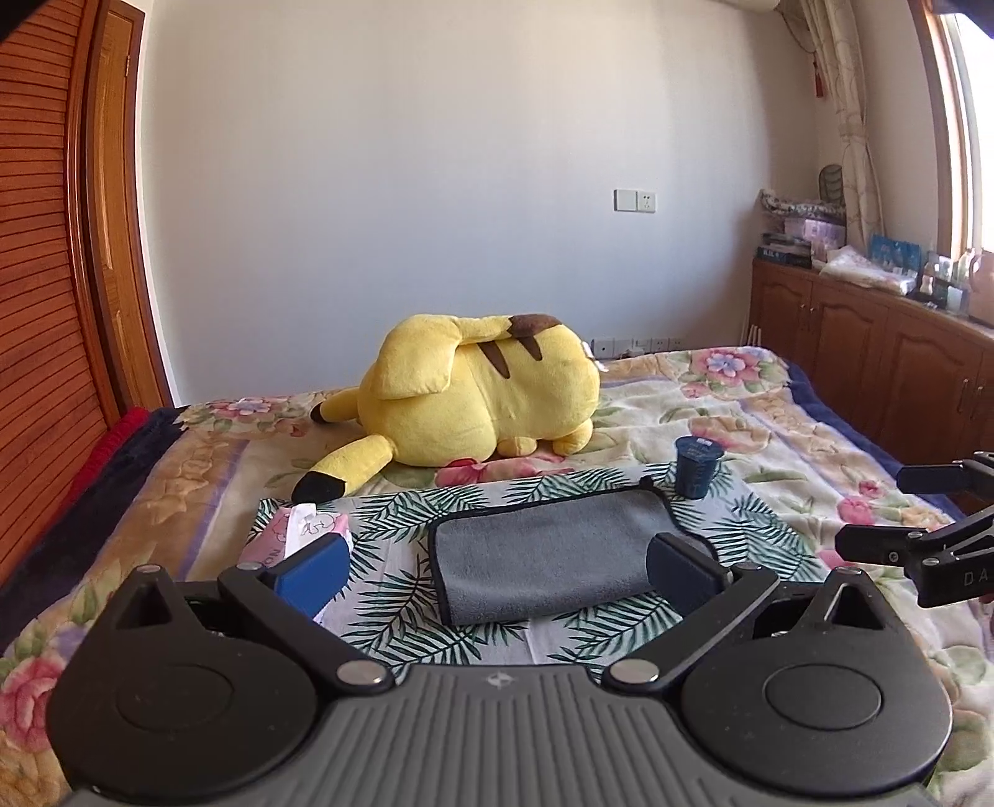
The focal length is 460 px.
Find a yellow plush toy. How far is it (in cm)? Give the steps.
Pixel: (478, 390)
Edges: (423, 314), (451, 463)
Size in pixels = √((451 − 423)² + (463 − 314)²) = 152 px
True size ≈ 22.9 cm
Distance = focal length × true size / size in pixels = 460 × 22.9 / 152 = 69.3 cm
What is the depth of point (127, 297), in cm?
121.4
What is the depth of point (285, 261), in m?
1.45
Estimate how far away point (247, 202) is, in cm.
132.6
